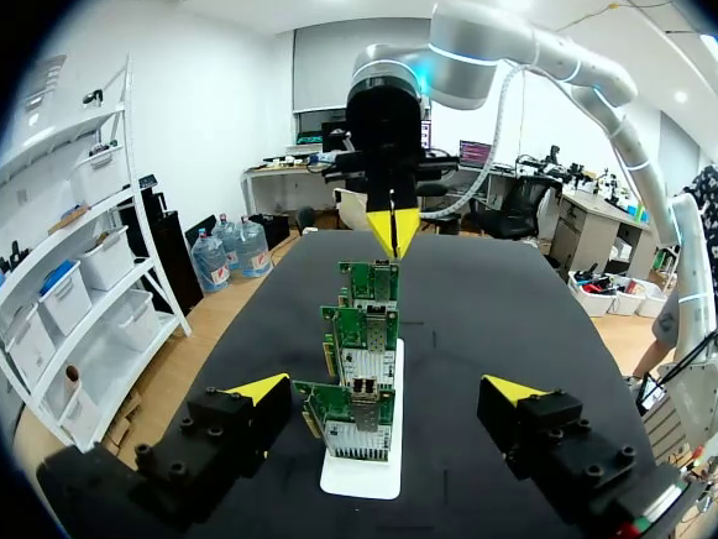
Estimate the distance between the camera and the black worktop at column 522, row 315.
a. 70.2 centimeters
b. 39.7 centimeters
b
Estimate the distance between the camera and the spot at pixel column 270, row 317.
a. 29.6 centimeters
b. 43.7 centimeters
b
Estimate the distance between the camera and the spot at pixel column 530, row 139.
a. 219.5 centimeters
b. 347.1 centimeters
a
Estimate the distance between the camera and the spot at pixel column 250, row 210.
a. 274.7 centimeters
b. 472.9 centimeters
c. 92.7 centimeters
d. 159.6 centimeters
a
Estimate the distance between the camera and the spot at pixel column 522, row 220.
a. 91.2 centimeters
b. 171.6 centimeters
b
Estimate the distance between the camera and the spot at pixel column 292, row 493.
a. 18.5 centimeters
b. 34.6 centimeters
a
In this picture, how far from the camera is the spot at pixel column 575, row 129?
a. 367.7 centimeters
b. 188.9 centimeters
b
How far is the spot at pixel column 511, row 401 from where the picture was taken?
a. 4.9 centimeters
b. 3.5 centimeters
c. 6.9 centimeters
d. 2.5 centimeters
c
